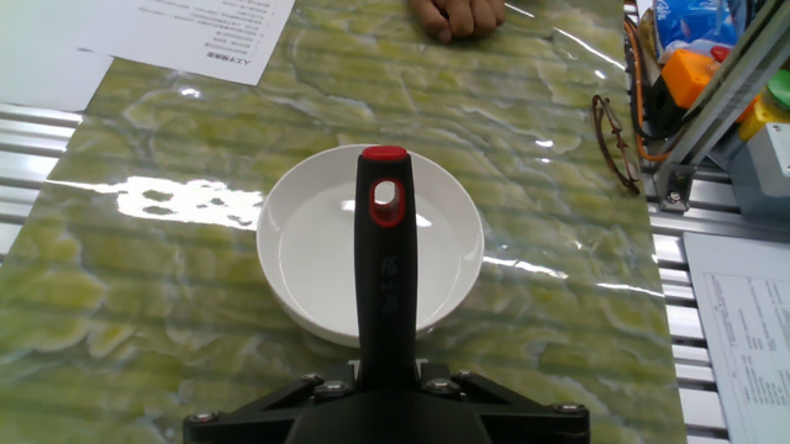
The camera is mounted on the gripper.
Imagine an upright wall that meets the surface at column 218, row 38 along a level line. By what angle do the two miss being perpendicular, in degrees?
1°
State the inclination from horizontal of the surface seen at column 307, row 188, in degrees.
71°
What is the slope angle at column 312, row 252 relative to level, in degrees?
26°
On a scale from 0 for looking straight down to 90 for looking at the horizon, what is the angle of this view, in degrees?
33°
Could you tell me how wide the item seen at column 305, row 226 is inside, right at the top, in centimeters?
17.5 centimetres
